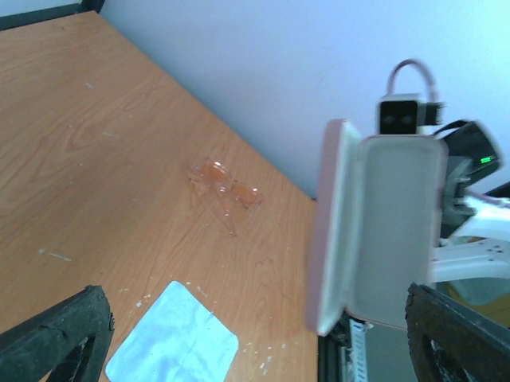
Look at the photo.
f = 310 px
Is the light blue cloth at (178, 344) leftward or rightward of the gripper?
Left.
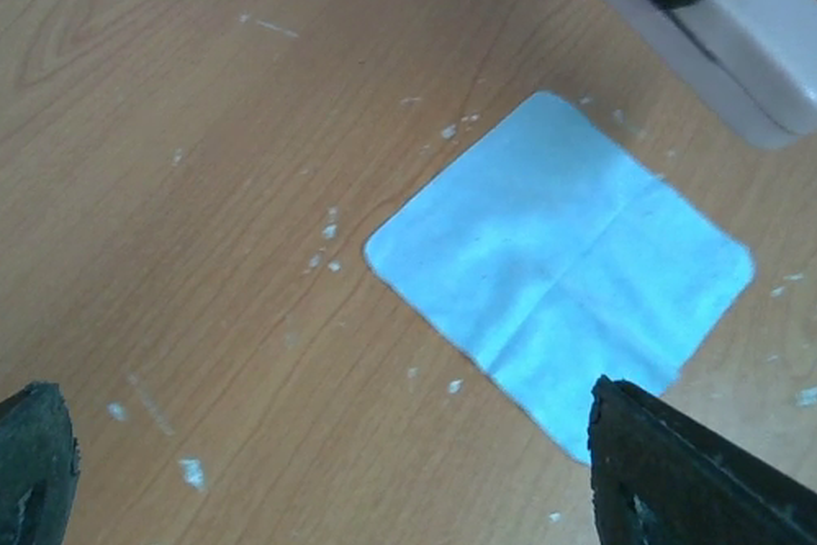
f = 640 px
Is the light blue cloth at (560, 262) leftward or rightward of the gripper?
Right.
